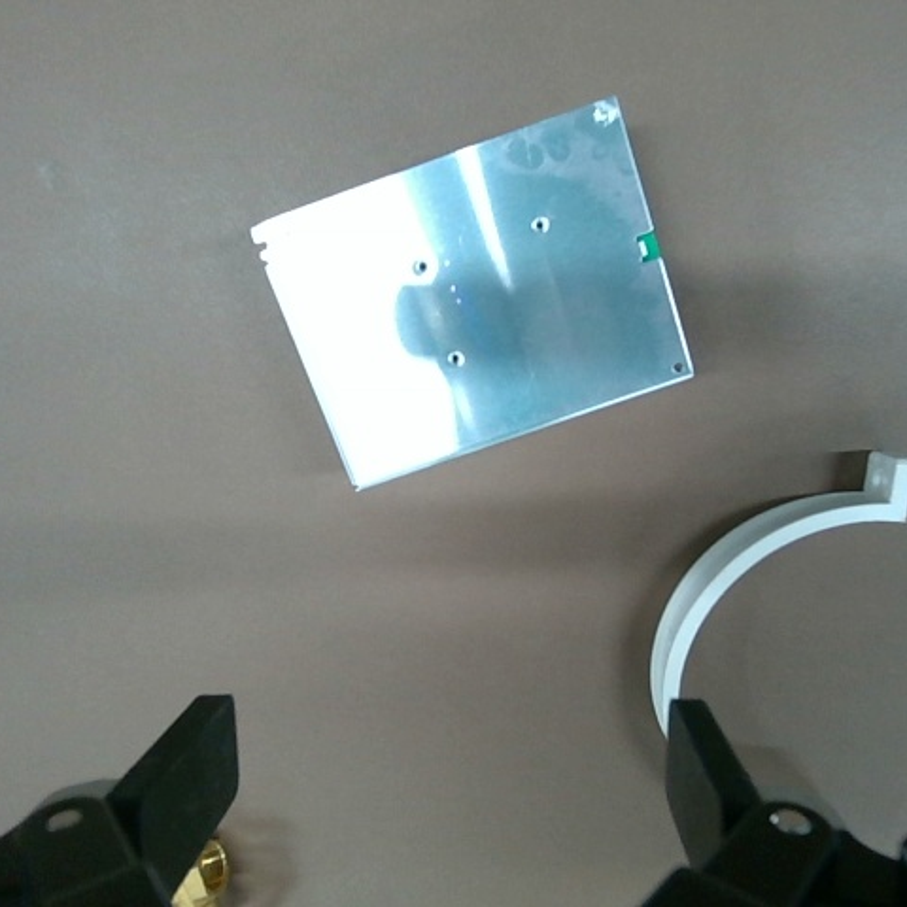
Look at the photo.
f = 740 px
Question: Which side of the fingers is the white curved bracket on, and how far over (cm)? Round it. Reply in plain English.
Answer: Close to 16 centimetres right.

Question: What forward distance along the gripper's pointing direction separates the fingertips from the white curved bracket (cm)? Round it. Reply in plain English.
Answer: Close to 13 centimetres.

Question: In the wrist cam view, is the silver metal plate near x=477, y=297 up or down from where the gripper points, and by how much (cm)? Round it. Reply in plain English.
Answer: It's 11 centimetres up.

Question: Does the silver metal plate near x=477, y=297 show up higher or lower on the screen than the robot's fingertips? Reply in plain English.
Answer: In the photo, the silver metal plate near x=477, y=297 appears higher than the robot's fingertips.

